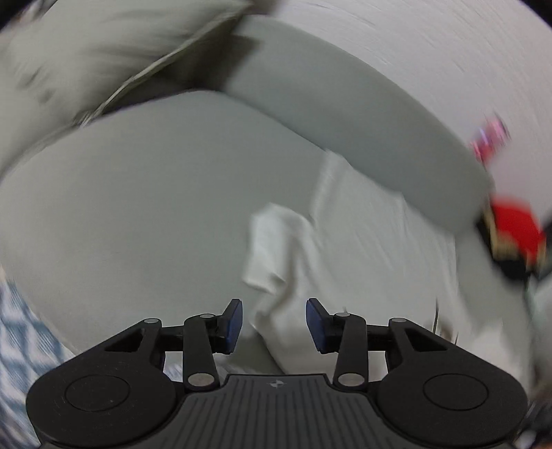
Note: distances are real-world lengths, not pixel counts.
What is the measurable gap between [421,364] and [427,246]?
0.580m

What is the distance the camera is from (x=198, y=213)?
310 millimetres

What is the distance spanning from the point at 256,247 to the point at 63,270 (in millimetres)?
227

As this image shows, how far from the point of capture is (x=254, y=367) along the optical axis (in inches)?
8.61

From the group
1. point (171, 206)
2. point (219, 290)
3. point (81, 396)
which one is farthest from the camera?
point (171, 206)

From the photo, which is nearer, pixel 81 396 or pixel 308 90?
pixel 81 396

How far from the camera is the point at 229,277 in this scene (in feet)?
0.892

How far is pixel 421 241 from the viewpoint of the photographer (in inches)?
21.38

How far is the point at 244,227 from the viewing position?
0.330 meters

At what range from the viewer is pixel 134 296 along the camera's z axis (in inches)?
8.31

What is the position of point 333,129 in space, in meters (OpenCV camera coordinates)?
(0.148, -0.287, 0.597)

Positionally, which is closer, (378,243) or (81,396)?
(81,396)

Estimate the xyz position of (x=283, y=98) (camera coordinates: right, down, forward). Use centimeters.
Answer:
(2.0, -37.2, 59.0)

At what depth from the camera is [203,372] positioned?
0.065 metres

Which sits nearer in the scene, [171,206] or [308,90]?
[171,206]

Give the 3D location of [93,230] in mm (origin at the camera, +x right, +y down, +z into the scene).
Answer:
(-200, -13, 230)

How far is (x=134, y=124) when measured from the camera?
36.7 cm

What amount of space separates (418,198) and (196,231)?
0.593 meters

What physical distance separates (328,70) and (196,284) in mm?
607

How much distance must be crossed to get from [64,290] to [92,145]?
0.787ft

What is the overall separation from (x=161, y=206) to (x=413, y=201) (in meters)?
0.619

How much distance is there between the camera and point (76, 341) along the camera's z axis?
0.160 meters

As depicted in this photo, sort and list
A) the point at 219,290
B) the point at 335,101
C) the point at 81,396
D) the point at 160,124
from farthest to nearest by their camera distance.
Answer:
the point at 335,101, the point at 160,124, the point at 219,290, the point at 81,396
